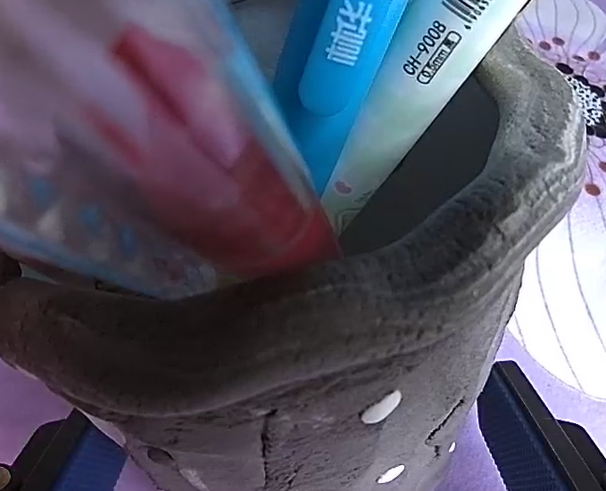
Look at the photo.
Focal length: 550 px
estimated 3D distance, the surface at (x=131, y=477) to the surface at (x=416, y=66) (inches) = 4.5
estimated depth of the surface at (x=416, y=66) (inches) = 2.3
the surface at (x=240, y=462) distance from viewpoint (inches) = 2.5
